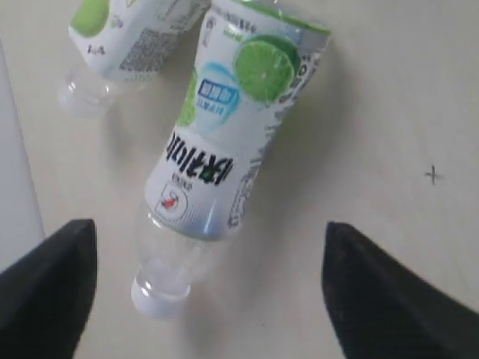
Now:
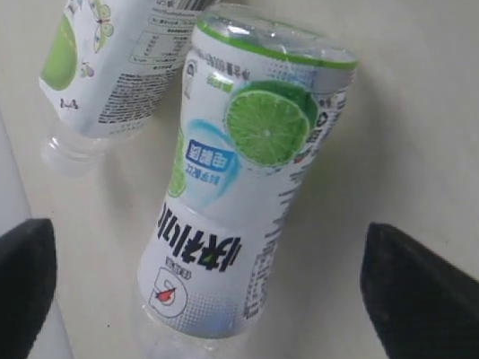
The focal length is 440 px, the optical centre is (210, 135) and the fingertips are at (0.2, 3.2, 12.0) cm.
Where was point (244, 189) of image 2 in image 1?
[240, 120]
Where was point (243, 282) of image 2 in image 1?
[230, 196]
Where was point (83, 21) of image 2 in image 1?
out of view
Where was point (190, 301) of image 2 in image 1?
[189, 208]
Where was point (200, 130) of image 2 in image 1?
[212, 71]
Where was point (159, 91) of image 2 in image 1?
[169, 49]
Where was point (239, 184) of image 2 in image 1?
[238, 115]
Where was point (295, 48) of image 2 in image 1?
[289, 14]
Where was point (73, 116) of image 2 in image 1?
[99, 60]
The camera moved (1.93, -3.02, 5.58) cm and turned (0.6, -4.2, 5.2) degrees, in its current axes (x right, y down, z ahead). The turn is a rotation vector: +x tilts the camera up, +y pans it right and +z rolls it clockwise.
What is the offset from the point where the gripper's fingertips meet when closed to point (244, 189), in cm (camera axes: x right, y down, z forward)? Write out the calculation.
Match in image 1: (240, 120)
Lens distortion: small
Without the rotation = (240, 120) rotated by (-0.6, 4.2, -5.2) degrees = (271, 120)
Parallax in y = 120 - 189 = -69 px
Pixels from centre = 120 - 135 = -15 px
Depth = (focal length * move down - pixels from centre * move ahead) / parallax = (440 * (-3.02) - (-15) * 5.58) / (-69) = (-1328.8 - (-83.7)) / (-69) = -1245.1 / (-69) = 18.0 cm
Right of the camera = (x - centre x) * depth / focal length = (244 - 210) * 18.0 / 440 = 1.4 cm
Down from the camera = (y - centre y) * depth / focal length = (189 - 135) * 18.0 / 440 = 2.2 cm
From the fingertips = (right, down, depth) - fingertips = (1.4, 2.2, 18.0) - (0.2, 3.2, 12.0) = (1.2, -1.0, 6.0) cm
Would closing now pinch that exact spot? no
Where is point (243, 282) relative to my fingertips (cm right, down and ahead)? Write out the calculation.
Match in image 1: (230, 196)
Lens distortion: small
Without the rotation = (230, 196) rotated by (-0.6, 4.2, -5.2) degrees = (268, 198)
Parallax in y = 198 - 282 = -84 px
Pixels from centre = 198 - 135 = 63 px
Depth = (focal length * move down - pixels from centre * move ahead) / parallax = (440 * (-3.02) - 63 * 5.58) / (-84) = (-1328.8 - 351.54) / (-84) = -1680.34 / (-84) = 20.0 cm
Right of the camera = (x - centre x) * depth / focal length = (243 - 210) * 20.0 / 440 = 1.5 cm
Down from the camera = (y - centre y) * depth / focal length = (282 - 135) * 20.0 / 440 = 6.7 cm
From the fingertips = (right, down, depth) - fingertips = (1.5, 6.7, 20.0) - (0.2, 3.2, 12.0) = (1.3, 3.5, 8.0) cm
Would closing now pinch that exact spot? no
